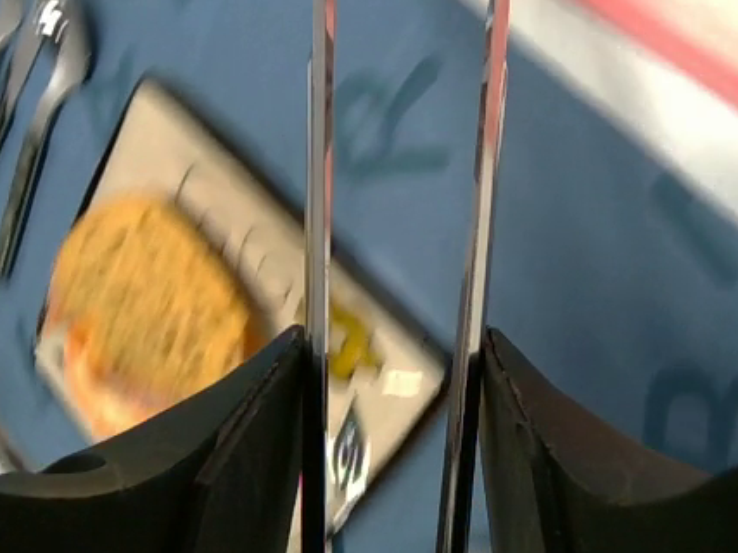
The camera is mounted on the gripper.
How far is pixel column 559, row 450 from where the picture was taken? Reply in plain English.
It's 8.0 cm away.
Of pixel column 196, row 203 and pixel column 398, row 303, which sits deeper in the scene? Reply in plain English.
Pixel column 196, row 203, I'd say.
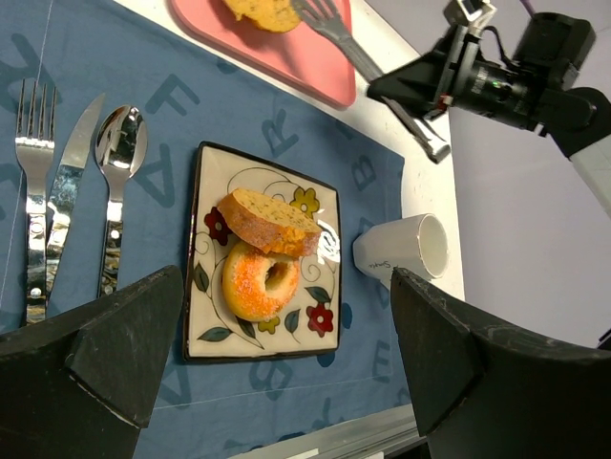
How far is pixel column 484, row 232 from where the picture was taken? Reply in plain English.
It's 84.6 cm away.
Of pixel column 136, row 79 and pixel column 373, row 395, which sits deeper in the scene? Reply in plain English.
Pixel column 373, row 395, I'd say.
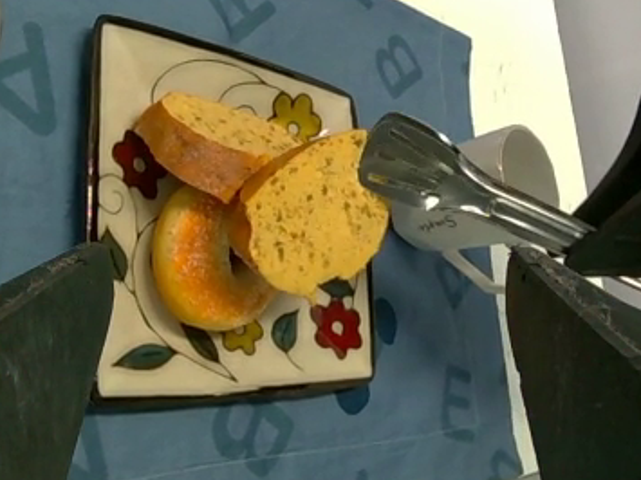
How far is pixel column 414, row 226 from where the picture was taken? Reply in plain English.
It's 54.7 cm away.
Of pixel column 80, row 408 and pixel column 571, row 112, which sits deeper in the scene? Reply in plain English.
Pixel column 571, row 112, I'd say.
